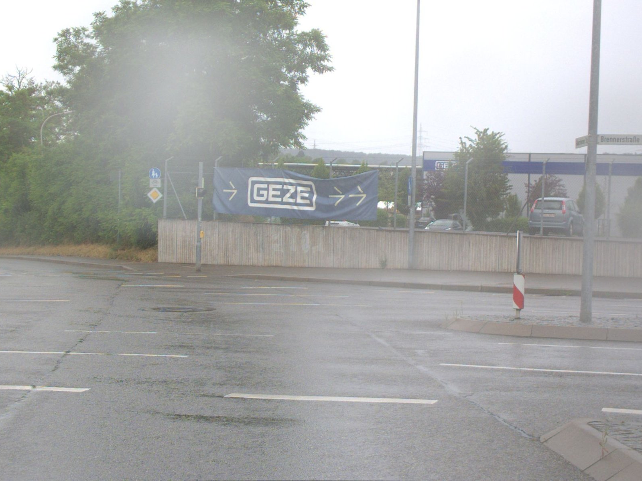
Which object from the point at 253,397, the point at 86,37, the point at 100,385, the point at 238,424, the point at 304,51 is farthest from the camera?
the point at 86,37

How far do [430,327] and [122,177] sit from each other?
138ft

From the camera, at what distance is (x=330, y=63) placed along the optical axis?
166 feet

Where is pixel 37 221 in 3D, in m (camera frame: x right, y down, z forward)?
(-16.08, -1.10, 77.62)

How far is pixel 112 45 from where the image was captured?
2310 inches

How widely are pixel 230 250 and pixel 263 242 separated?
1589 mm

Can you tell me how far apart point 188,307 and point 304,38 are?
28.0m

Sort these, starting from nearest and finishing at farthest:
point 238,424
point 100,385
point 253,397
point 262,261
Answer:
point 238,424
point 253,397
point 100,385
point 262,261

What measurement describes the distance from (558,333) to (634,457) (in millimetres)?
10541

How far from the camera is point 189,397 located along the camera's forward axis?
38.5 feet

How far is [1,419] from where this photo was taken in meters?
10.5

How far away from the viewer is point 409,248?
40.0m

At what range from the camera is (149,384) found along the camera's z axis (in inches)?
492

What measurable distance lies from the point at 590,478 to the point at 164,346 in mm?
9875

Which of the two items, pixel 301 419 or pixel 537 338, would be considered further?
pixel 537 338

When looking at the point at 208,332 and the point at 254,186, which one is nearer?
the point at 208,332

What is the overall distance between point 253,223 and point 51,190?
3255 centimetres

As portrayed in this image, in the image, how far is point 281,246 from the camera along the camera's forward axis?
43.4 meters

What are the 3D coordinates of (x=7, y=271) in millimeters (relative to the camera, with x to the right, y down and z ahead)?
(-8615, 858, 37643)

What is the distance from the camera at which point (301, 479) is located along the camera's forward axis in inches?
316

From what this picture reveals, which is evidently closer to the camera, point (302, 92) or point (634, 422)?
point (634, 422)

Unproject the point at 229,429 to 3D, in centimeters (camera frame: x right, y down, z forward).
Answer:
(-66, 136, 996)

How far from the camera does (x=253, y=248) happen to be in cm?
4437
